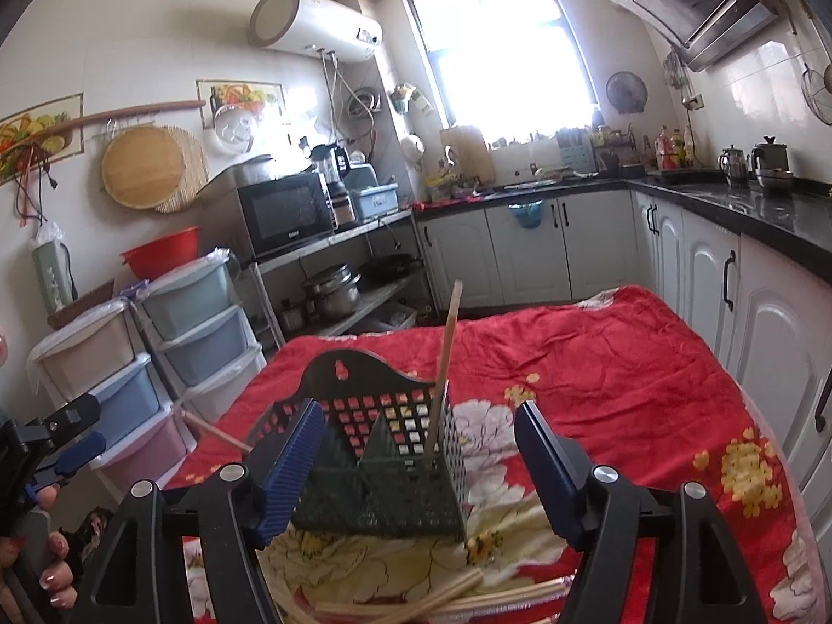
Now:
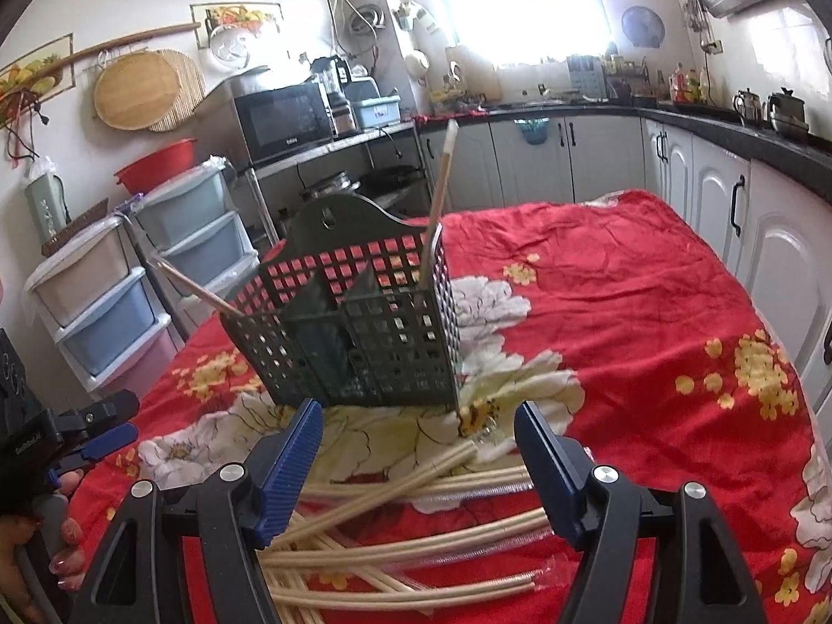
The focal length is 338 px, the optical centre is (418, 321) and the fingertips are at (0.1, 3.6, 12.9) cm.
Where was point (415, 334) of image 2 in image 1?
[426, 487]
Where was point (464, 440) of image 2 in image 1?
[472, 567]
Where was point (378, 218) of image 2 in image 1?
[388, 375]
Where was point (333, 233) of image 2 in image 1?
[346, 383]
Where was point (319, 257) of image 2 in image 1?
[333, 402]
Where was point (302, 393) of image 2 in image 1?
[321, 522]
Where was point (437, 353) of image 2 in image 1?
[446, 498]
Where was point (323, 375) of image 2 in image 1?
[342, 511]
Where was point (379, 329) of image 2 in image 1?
[394, 483]
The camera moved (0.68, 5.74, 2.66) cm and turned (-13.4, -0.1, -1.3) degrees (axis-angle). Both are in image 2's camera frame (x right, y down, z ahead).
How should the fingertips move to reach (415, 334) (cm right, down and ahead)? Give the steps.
Match in image 1: (426, 487)
Lens distortion: too large to triangulate
Depth by eye ≈ 21.8 cm
Right of the camera = (x − centre x) × depth / focal length = (415 − 418) × 21.8 / 338 = -0.2 cm
Down from the camera = (y − centre y) × depth / focal length = (334 − 321) × 21.8 / 338 = 0.8 cm
Offset = (right, down, depth) − fingertips = (-0.2, 0.8, 21.8) − (0.1, 3.6, 12.9) = (-0.3, -2.8, 8.9) cm
Would closing now pinch that exact spot? no
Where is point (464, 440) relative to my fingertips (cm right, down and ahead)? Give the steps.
Match in image 1: (472, 567)
Lens distortion: too large to triangulate
Depth by eye ≈ 22.5 cm
Right of the camera ≈ 3.2 cm
Down from the camera ≈ 8.3 cm
Offset = (right, down, depth) − fingertips = (3.2, 8.3, 22.5) − (0.1, 3.6, 12.9) = (3.1, 4.7, 9.6) cm
Would closing now pinch that exact spot? no
